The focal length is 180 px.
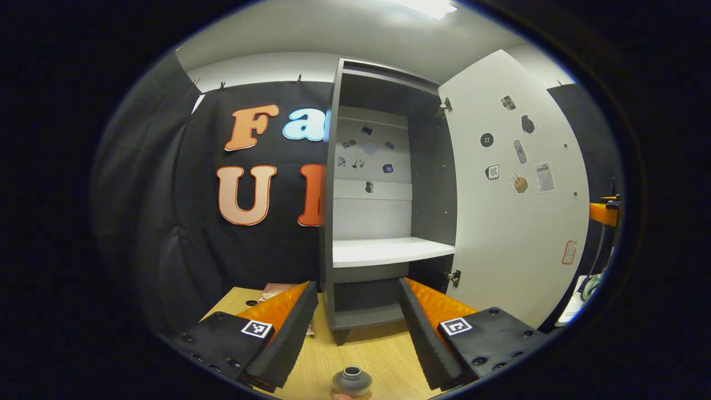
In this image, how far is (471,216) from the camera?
0.40m

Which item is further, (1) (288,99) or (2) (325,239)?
(1) (288,99)

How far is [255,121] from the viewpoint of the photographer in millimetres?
779

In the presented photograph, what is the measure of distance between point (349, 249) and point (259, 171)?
0.61 meters

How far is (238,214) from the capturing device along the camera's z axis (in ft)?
2.38

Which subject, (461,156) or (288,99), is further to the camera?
(288,99)

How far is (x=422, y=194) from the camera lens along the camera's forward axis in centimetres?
65.2

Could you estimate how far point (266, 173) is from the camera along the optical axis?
769 millimetres

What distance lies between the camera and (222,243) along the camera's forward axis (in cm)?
69.8

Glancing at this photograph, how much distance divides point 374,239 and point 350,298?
264 millimetres

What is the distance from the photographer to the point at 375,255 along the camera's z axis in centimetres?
40.5

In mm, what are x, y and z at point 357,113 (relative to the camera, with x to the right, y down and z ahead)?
(20, -464, 710)

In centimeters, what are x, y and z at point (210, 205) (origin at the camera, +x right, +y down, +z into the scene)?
(-73.9, 1.2, 69.8)

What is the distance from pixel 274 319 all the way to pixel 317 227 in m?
0.73

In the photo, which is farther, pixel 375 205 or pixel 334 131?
pixel 375 205

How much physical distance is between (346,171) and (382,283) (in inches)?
20.46

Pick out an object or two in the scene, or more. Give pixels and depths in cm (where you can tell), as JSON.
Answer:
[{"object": "open cabinet", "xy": [383, 194], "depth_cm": 70.6}, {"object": "coaster", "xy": [349, 394]}]

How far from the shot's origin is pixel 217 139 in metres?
0.72
